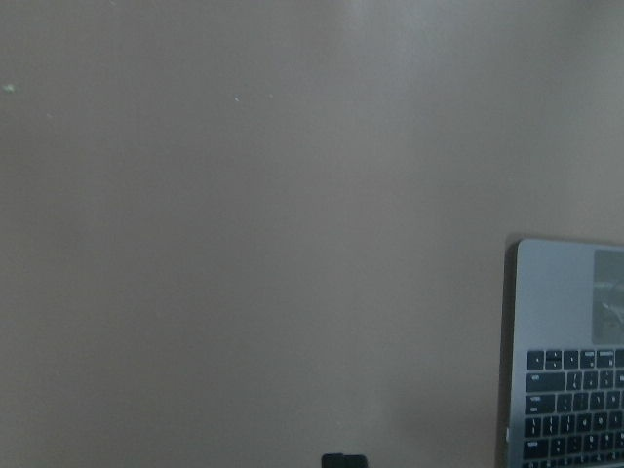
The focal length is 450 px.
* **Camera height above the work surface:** 30.7 cm
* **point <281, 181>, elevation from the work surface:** 0.0 cm
